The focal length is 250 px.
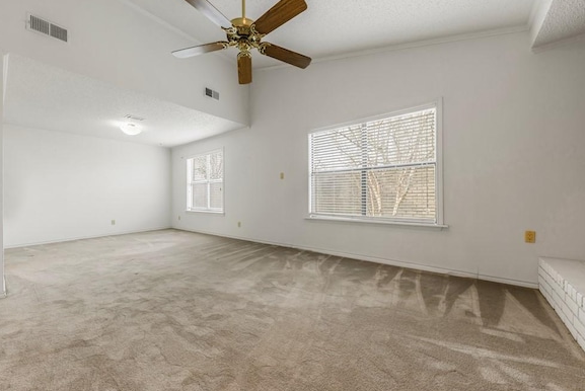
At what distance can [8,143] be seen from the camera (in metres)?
4.53

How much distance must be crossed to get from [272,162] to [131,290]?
2.98 metres

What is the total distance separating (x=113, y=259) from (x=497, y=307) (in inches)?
181

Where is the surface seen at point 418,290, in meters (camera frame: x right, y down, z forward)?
(1.24, 0.94, 2.58)

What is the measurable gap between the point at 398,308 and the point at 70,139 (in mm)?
6809

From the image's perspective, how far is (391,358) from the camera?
153 cm

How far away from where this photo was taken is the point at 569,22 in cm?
228

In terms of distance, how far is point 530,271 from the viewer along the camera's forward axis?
8.82 ft

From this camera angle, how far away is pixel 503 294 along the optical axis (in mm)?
2489

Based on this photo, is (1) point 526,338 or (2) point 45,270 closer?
(1) point 526,338

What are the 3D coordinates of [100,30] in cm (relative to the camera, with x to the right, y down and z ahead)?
(-224, -193, 289)

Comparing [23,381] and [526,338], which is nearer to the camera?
[23,381]

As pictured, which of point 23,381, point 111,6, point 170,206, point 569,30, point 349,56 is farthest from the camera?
point 170,206

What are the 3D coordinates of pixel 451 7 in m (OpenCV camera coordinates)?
(1.60, -1.90, 2.59)

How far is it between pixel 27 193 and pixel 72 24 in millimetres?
3842

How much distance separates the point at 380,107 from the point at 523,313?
2.65 metres

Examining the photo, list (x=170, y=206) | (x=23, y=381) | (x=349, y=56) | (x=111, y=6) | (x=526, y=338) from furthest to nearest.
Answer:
1. (x=170, y=206)
2. (x=349, y=56)
3. (x=111, y=6)
4. (x=526, y=338)
5. (x=23, y=381)

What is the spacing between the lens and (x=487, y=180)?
286 cm

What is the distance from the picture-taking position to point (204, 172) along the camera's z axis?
6.36m

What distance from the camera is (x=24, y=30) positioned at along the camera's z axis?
7.92 ft

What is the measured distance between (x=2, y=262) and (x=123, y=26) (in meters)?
2.89

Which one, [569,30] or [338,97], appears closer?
[569,30]

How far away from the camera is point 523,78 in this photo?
106 inches
